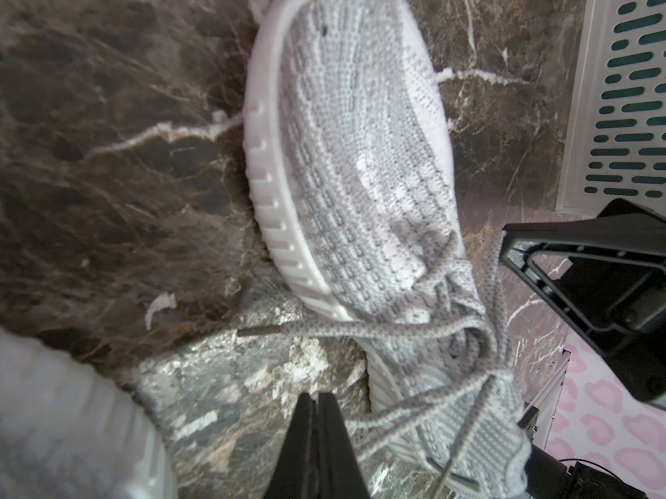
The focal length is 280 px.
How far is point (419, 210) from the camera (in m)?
0.109
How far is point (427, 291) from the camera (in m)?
0.110
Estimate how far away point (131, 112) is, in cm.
7.7
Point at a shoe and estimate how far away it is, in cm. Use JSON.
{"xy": [349, 170], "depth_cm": 9.0}
